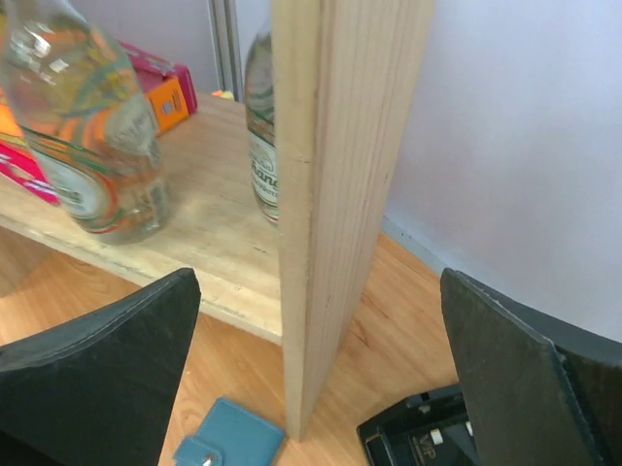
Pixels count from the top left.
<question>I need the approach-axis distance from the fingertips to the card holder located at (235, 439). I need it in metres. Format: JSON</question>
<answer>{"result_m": 0.017}</answer>
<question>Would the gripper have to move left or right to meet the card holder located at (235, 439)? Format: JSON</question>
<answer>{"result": "left"}</answer>
